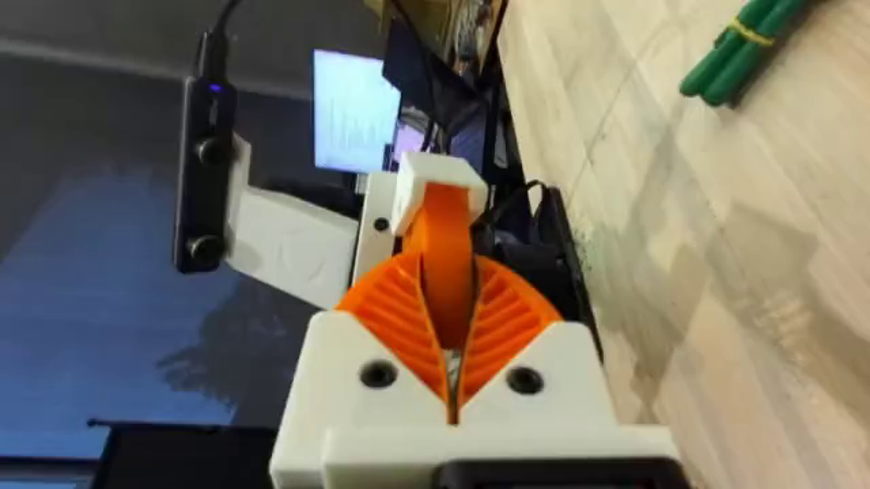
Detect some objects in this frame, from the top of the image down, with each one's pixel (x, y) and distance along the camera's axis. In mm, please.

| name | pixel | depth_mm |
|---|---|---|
| computer monitor | [356, 110] | 1792 |
| computer monitor | [408, 137] | 1752 |

